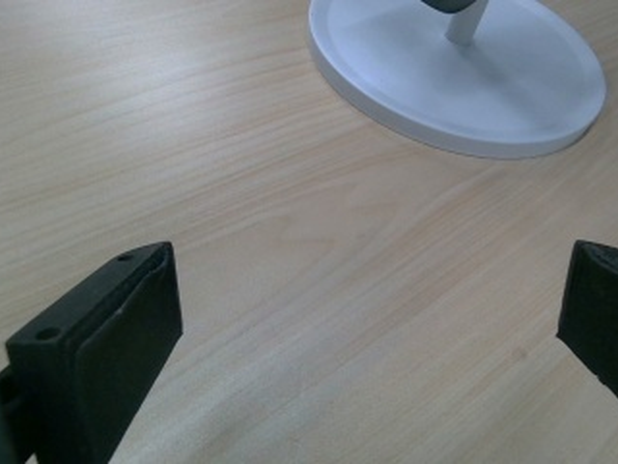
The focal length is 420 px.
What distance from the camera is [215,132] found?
0.218m

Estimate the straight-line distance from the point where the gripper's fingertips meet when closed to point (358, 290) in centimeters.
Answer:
6.8

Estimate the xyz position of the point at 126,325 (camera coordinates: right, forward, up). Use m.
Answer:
(-0.032, 0.074, -0.016)

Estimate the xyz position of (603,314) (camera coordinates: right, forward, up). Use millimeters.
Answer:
(57, 78, -16)

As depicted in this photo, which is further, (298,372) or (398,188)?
(398,188)

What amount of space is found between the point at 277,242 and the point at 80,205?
87 millimetres

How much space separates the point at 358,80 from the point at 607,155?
160 millimetres

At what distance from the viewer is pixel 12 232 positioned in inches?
6.83

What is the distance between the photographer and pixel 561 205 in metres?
0.220

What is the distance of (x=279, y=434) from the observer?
0.471 ft

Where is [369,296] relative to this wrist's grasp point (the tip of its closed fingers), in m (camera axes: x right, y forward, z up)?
(0.011, 0.064, -0.021)

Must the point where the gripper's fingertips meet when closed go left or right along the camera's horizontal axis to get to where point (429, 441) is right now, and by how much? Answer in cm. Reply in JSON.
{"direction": "right", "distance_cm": 2.8}

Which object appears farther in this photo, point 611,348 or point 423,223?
point 423,223

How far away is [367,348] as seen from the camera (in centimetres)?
16.4

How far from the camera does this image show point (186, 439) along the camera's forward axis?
0.457ft

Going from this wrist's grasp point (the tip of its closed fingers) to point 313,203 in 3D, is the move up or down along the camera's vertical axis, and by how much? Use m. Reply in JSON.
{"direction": "up", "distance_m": 0.020}

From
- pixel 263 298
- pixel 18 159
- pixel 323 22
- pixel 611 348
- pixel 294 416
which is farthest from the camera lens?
pixel 323 22

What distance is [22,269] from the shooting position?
0.543 ft

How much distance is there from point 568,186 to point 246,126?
182 millimetres

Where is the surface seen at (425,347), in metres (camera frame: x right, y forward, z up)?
(0.047, 0.167, -0.046)

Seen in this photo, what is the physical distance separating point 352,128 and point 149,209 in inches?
4.53

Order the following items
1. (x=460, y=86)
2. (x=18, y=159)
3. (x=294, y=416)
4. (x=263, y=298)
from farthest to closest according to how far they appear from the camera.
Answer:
(x=460, y=86) > (x=18, y=159) > (x=263, y=298) > (x=294, y=416)

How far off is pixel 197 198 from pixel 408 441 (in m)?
0.133

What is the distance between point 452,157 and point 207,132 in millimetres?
133

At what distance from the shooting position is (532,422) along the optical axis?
0.508 ft

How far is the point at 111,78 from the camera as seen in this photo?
9.10 inches

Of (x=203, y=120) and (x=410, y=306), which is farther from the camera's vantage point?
(x=203, y=120)
